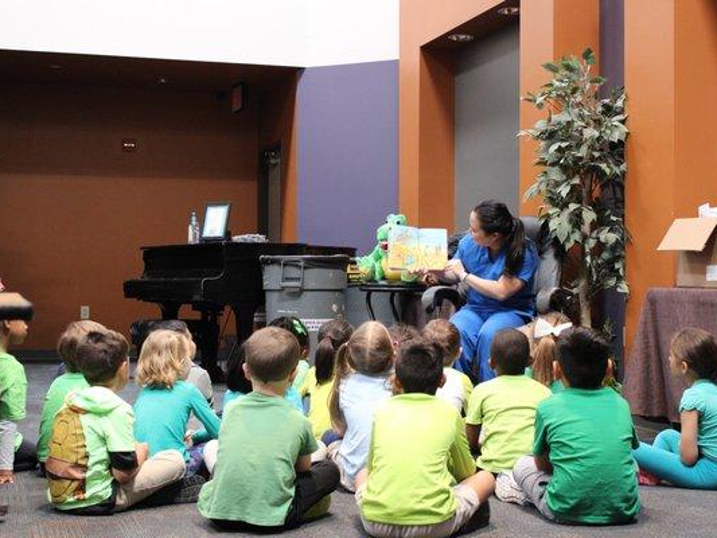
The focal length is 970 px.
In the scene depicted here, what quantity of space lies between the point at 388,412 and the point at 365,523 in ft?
1.04

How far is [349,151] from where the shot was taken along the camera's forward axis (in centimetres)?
875

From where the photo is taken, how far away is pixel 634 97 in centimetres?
505

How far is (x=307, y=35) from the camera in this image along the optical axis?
29.0 ft

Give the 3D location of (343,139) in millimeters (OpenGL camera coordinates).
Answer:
(-133, 1173, -8793)

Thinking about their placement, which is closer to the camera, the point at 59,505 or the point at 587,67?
the point at 59,505

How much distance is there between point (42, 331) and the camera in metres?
9.86

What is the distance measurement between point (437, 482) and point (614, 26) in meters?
3.67

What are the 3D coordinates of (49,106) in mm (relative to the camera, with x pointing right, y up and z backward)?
(-3133, 1642, -9907)

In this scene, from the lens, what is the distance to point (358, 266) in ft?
22.1

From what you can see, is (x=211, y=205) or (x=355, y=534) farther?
(x=211, y=205)

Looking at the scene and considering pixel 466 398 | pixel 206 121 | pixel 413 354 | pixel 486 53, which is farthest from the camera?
pixel 206 121

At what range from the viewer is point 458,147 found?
7.79m

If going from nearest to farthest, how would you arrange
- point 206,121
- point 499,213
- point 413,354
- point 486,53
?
1. point 413,354
2. point 499,213
3. point 486,53
4. point 206,121

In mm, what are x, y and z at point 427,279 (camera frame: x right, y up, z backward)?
(389, -57, -5510)

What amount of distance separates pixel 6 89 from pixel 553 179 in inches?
262

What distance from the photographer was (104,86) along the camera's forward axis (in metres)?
10.00

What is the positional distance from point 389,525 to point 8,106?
27.3ft

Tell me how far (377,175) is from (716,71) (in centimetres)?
405

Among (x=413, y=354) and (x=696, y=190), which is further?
(x=696, y=190)

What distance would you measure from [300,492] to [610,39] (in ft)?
12.0

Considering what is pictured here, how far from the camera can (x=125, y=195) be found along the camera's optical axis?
32.9 feet

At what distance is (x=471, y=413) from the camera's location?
334 centimetres
